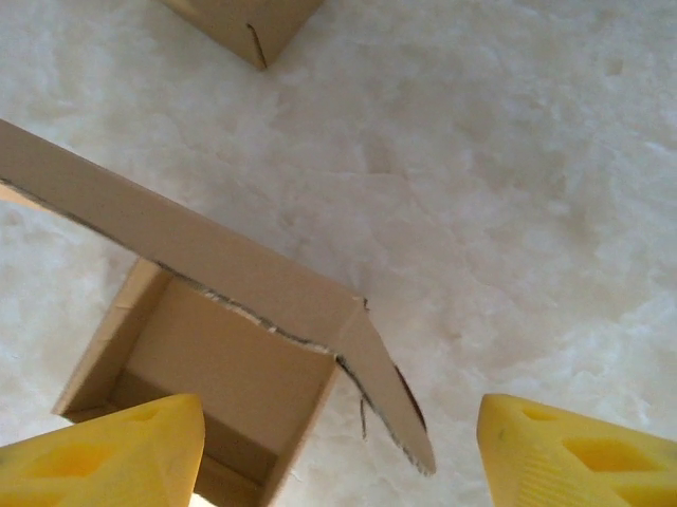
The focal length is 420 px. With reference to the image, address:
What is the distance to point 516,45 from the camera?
344mm

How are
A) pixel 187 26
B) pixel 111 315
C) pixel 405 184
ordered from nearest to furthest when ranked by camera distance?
pixel 111 315, pixel 405 184, pixel 187 26

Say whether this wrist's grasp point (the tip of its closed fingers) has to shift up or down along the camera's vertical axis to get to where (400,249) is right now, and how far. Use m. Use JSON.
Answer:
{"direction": "up", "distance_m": 0.042}

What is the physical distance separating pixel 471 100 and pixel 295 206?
0.167 metres

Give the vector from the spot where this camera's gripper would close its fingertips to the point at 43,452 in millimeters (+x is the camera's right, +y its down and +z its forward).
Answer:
(-47, -4, -28)

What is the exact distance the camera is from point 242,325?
31.7 cm

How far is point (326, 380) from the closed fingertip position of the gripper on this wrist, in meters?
0.219

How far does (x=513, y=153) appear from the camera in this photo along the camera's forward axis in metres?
0.331

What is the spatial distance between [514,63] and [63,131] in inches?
15.04

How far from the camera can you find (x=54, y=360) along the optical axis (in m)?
0.319

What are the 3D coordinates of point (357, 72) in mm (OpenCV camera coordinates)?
(15, -155, 346)

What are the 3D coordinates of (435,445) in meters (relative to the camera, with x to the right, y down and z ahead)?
(0.070, 0.136, 0.301)

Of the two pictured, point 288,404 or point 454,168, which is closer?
point 288,404

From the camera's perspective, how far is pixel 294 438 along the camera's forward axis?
29.0 cm

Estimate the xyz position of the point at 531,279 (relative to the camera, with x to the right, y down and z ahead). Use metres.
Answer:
(0.147, 0.016, 0.315)

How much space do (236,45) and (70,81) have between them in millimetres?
151

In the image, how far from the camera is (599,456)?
7.2cm

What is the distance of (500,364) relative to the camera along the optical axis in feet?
1.007

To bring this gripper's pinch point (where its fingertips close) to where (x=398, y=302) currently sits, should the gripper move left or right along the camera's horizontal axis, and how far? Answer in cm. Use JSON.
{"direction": "right", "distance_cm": 4.5}

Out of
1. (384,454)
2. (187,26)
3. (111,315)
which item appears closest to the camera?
(111,315)

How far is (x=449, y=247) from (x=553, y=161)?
11.0 centimetres

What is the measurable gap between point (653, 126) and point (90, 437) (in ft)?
1.363

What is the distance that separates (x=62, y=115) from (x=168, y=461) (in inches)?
14.85

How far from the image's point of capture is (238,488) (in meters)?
0.288

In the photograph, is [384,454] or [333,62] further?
[333,62]

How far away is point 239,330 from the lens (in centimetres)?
31.6
